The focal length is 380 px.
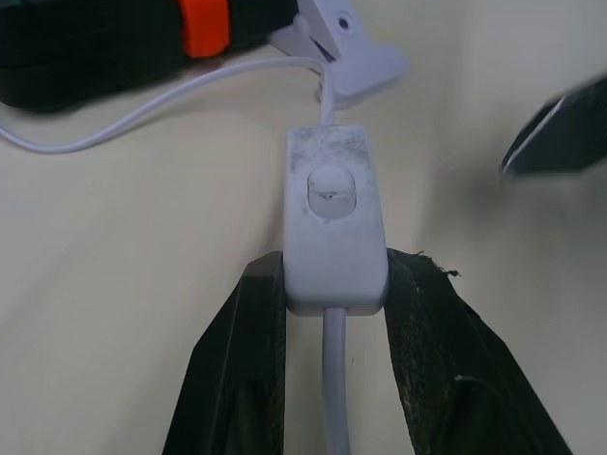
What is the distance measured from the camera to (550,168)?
5.04 inches

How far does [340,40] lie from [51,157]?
17.8 centimetres

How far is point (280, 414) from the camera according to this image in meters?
0.071

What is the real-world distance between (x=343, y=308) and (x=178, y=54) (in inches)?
8.25

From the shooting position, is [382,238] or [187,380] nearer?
[187,380]

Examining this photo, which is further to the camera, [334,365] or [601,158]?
[601,158]

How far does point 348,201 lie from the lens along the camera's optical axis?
0.304 ft

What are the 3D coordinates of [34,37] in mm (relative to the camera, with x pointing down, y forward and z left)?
(-93, 183, 131)

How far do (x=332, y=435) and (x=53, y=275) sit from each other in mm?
138

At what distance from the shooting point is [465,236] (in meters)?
0.187

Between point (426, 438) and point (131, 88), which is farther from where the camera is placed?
point (131, 88)

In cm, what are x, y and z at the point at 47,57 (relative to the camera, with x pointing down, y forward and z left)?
(-8.7, 19.2, 13.1)

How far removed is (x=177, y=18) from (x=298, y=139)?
162mm

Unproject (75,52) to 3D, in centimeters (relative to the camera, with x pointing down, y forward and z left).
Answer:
(-9.3, 19.8, 12.0)

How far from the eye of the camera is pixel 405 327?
0.249 feet

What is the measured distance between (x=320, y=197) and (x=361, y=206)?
1.0 cm

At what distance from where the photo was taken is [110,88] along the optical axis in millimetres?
220

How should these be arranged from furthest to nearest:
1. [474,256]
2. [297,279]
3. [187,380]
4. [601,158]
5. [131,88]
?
1. [131,88]
2. [474,256]
3. [601,158]
4. [297,279]
5. [187,380]

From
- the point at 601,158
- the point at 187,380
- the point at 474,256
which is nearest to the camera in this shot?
the point at 187,380

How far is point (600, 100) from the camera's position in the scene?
11.9 centimetres

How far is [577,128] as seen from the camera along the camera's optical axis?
124 millimetres

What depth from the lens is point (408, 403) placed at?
7.5 cm

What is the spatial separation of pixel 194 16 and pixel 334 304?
0.680 feet
